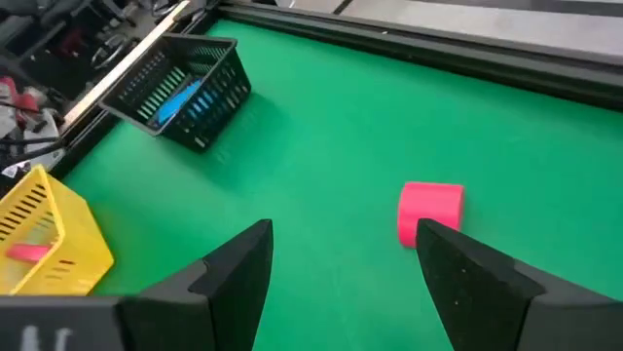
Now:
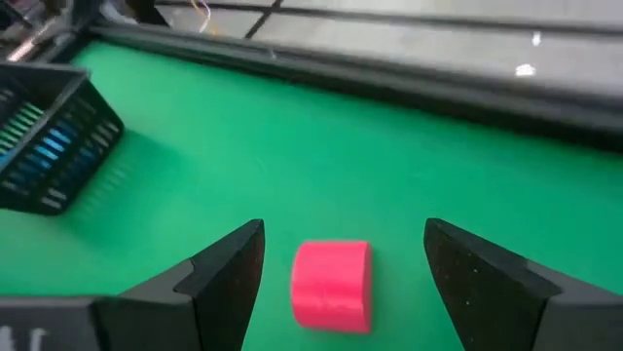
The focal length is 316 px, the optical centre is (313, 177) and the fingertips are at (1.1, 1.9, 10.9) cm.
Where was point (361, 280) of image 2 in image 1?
[456, 212]
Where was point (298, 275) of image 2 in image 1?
[403, 206]
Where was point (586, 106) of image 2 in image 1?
out of view
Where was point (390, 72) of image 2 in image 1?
[489, 48]
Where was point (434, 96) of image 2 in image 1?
[530, 69]
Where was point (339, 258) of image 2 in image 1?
[438, 196]
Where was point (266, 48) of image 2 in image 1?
[373, 24]
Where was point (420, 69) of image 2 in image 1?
[515, 44]
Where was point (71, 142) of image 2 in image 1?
[213, 102]
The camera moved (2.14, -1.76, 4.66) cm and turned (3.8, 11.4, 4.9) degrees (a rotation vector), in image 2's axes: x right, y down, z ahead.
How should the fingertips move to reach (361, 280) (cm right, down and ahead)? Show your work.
Same point in image 1: (456, 212)
Lens distortion: small
With the camera's turn undone = (456, 212) rotated by (-3.8, -11.4, -4.9) degrees = (390, 221)
Parallax in y = 221 - 280 = -59 px
Pixels from centre = 221 - 177 = 44 px
Depth = (focal length * move down - pixels from centre * move ahead) / parallax = (316 * (-1.76) - 44 * 4.66) / (-59) = (-556.16 - 205.04) / (-59) = -761.2 / (-59) = 12.9 cm
Right of the camera = (x - centre x) * depth / focal length = (361 - 313) * 12.9 / 316 = 2.0 cm
Down from the camera = (y - centre y) * depth / focal length = (280 - 177) * 12.9 / 316 = 4.2 cm
Offset = (right, down, depth) - fingertips = (2.0, 4.2, 12.9) - (1.1, 1.9, 10.9) = (0.9, 2.3, 2.0) cm
Is that point where the fingertips would close? no
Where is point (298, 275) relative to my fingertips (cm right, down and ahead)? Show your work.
Same point in image 1: (403, 206)
Lens distortion: small
With the camera's turn undone = (403, 206) rotated by (-3.8, -11.4, -4.9) degrees = (341, 221)
Parallax in y = 221 - 275 = -54 px
Pixels from centre = 221 - 177 = 44 px
Depth = (focal length * move down - pixels from centre * move ahead) / parallax = (316 * (-1.76) - 44 * 4.66) / (-54) = (-556.16 - 205.04) / (-54) = -761.2 / (-54) = 14.1 cm
Right of the camera = (x - centre x) * depth / focal length = (298 - 313) * 14.1 / 316 = -0.7 cm
Down from the camera = (y - centre y) * depth / focal length = (275 - 177) * 14.1 / 316 = 4.4 cm
Offset = (right, down, depth) - fingertips = (-0.7, 4.4, 14.1) - (1.1, 1.9, 10.9) = (-1.8, 2.5, 3.2) cm
Is that point where the fingertips would close? no
